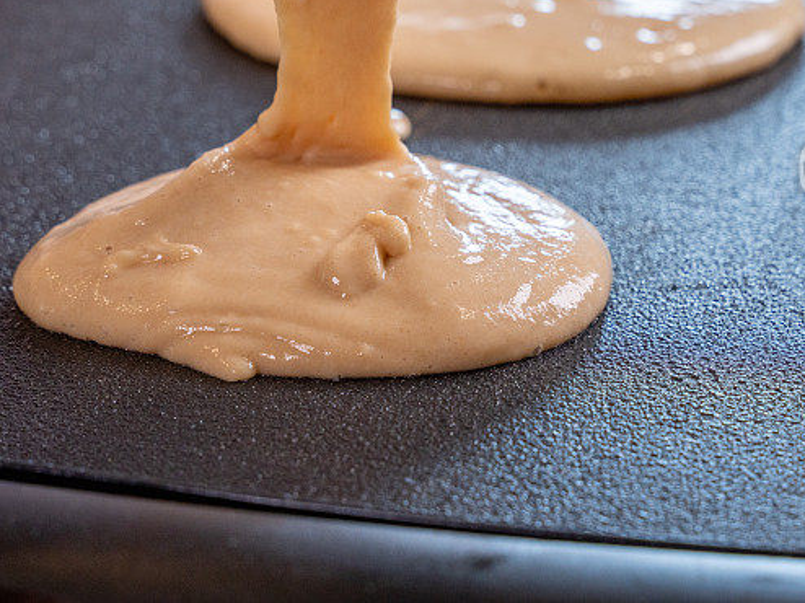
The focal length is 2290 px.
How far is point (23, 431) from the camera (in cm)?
34.3
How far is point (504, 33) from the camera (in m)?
0.452
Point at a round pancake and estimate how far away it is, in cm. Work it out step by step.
Position in the image: (554, 5)
Endpoints: (202, 0), (804, 10)
Apparent span = √((804 − 202)² + (10 − 0)²) = 602 px
Actual span ≈ 12.3 cm
Depth = focal length × actual span / apparent span = 2290 × 12.3 / 602 = 46.8 cm
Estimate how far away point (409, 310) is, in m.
0.360
